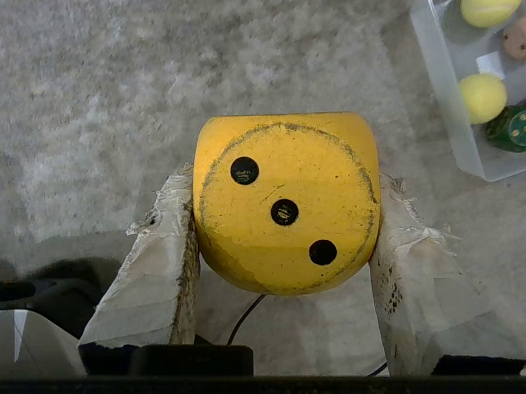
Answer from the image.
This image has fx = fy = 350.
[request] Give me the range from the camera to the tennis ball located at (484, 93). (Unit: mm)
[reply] Depth: 431mm.
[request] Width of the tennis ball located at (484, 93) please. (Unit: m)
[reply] That'd be about 0.051m.
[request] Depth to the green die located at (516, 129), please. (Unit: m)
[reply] The depth is 0.443m.
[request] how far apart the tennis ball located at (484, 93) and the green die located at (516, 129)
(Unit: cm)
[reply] approx 6.6cm
